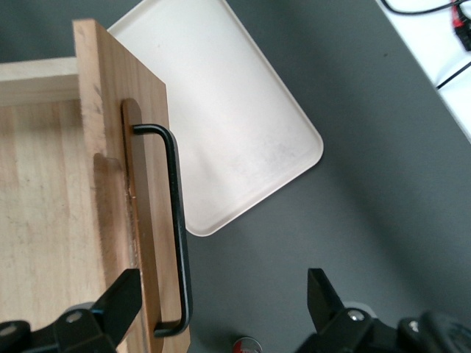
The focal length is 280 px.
Operator: Is the long black bar handle at pixel (x=164, y=329) within a radius of 4 cm around the gripper fingertips? Return a boolean.
Robot: False
Operator: Is the tray at pixel (x=246, y=136) within a radius of 20 cm around the gripper fingertips? Return a boolean.
Robot: False
